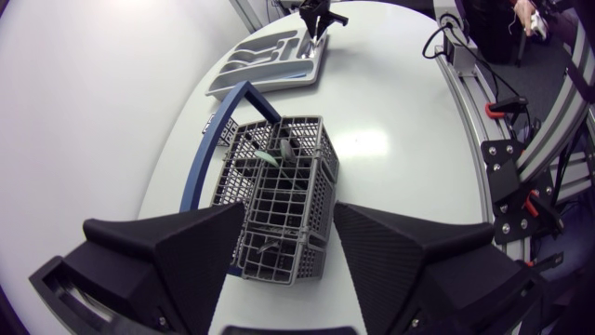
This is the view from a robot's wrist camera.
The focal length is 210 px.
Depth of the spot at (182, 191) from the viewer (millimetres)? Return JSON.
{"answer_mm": 511}
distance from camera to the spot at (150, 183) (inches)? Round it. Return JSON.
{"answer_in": 24}
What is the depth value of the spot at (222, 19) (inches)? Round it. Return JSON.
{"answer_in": 40}
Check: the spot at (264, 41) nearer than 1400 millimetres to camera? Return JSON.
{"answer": true}
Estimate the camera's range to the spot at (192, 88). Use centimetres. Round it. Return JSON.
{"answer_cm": 85}
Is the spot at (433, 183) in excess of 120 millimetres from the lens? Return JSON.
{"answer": true}
